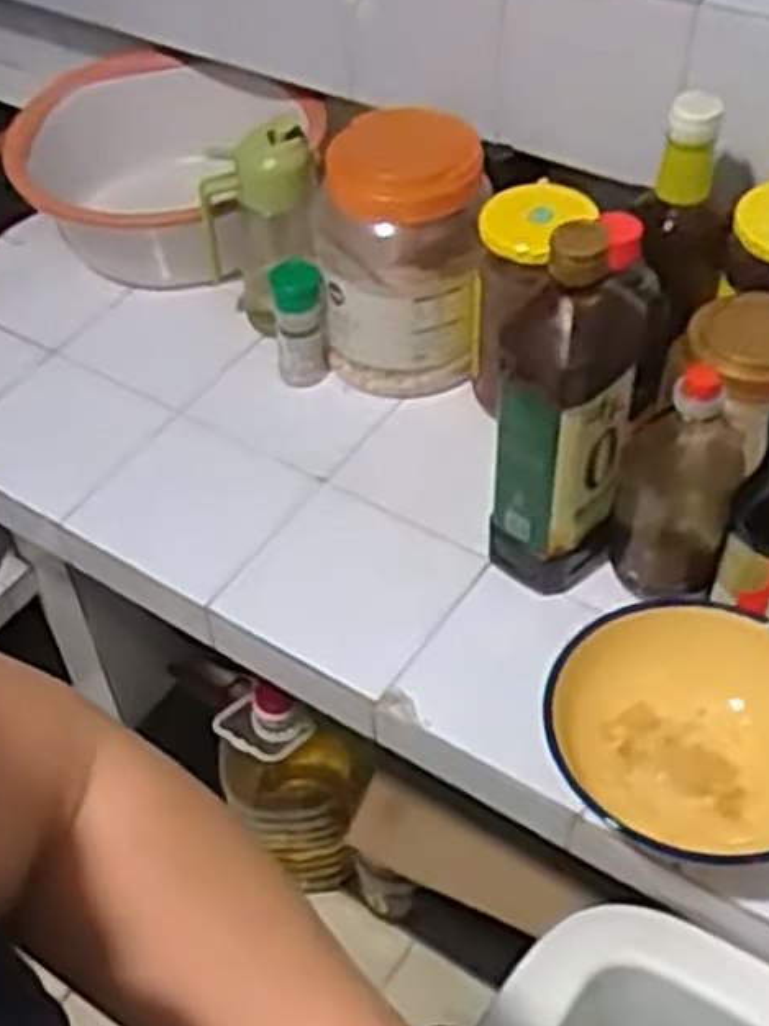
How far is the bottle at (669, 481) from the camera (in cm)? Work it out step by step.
Opposite edges: (714, 368), (639, 599)
True span ~ 16.1 cm
Span in pixels = sqrt((714 - 639)**2 + (599 - 368)**2) = 243 px
Focal length ~ 1170 px
Depth = focal length * true span / span in pixels = 1170 * 16.1 / 243 = 77.5 cm
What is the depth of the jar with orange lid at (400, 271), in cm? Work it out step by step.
Opposite edges: (407, 106), (387, 398)
True span ~ 23.4 cm
Span in pixels = sqrt((407 - 387)**2 + (398 - 106)**2) = 293 px
Depth = focal length * true span / span in pixels = 1170 * 23.4 / 293 = 93.4 cm
